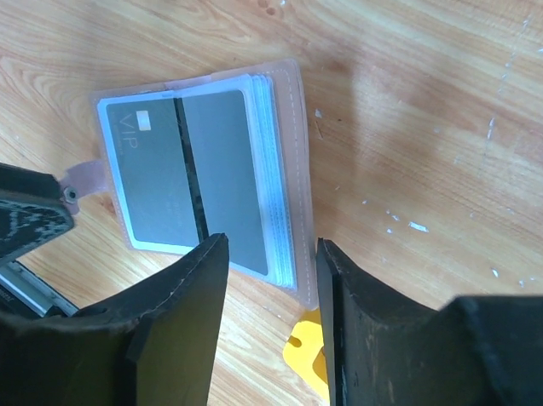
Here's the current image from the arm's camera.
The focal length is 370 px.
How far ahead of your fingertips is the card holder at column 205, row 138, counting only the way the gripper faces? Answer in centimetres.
5.8 centimetres in the pointing direction.
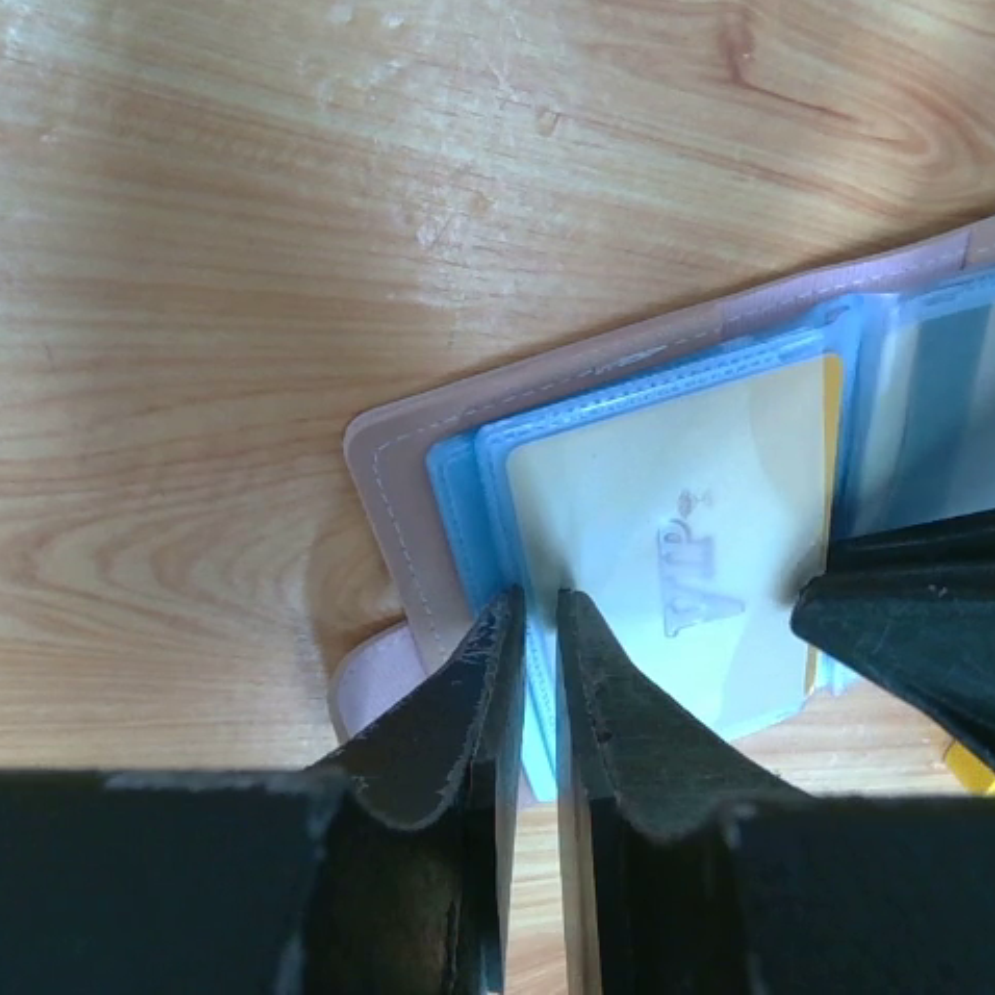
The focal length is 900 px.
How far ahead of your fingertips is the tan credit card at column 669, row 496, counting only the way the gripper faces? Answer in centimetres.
1.1 centimetres in the pointing direction.
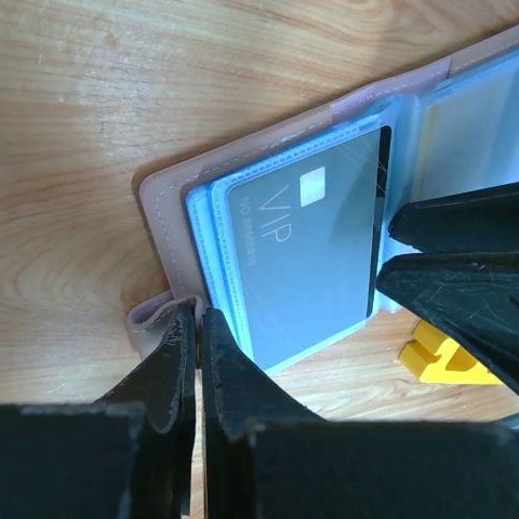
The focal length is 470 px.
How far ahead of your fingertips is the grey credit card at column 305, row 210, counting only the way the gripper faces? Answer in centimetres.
1.9 centimetres in the pointing direction.
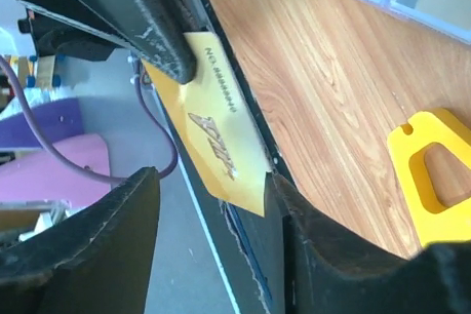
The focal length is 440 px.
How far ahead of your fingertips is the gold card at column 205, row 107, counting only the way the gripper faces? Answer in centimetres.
2.8 centimetres in the pointing direction.
